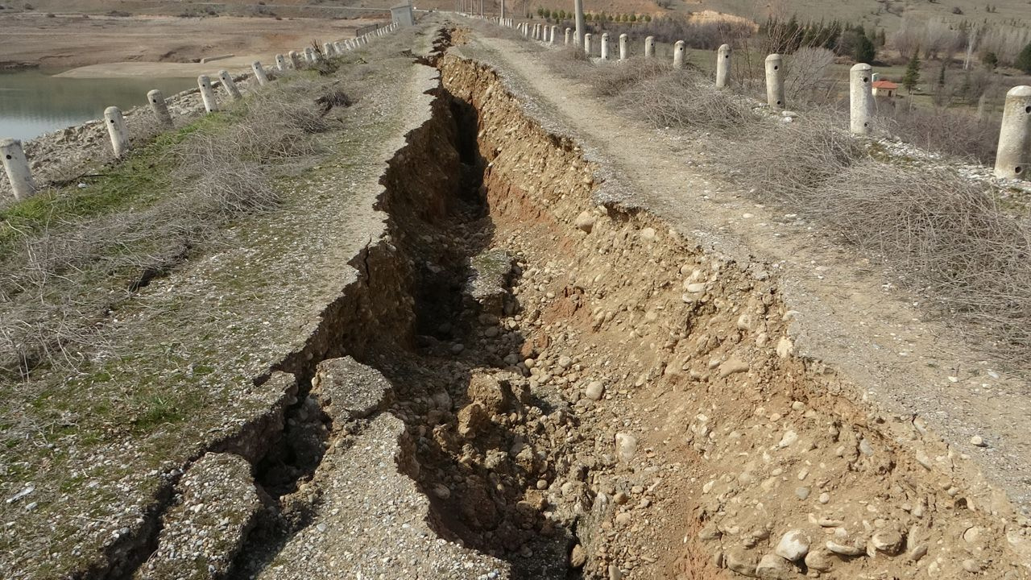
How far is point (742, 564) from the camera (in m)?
3.789
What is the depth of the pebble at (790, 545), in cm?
359.6
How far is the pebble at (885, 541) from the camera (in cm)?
321.7
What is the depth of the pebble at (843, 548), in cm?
336.3
